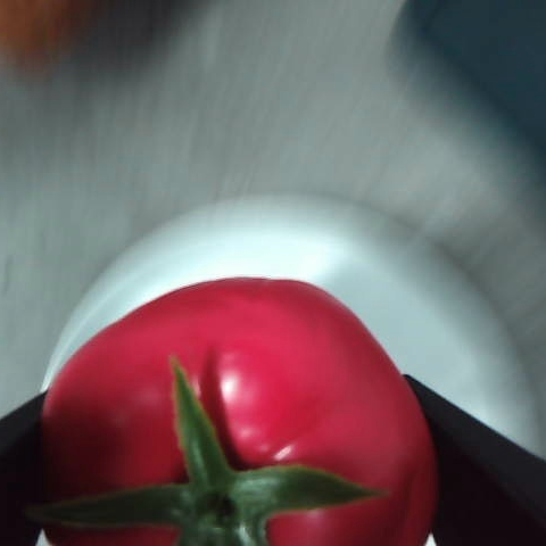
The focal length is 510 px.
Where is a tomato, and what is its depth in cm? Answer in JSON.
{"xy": [297, 386], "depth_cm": 8.8}
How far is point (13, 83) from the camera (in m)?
0.243
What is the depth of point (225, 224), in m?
0.208
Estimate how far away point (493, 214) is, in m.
0.201
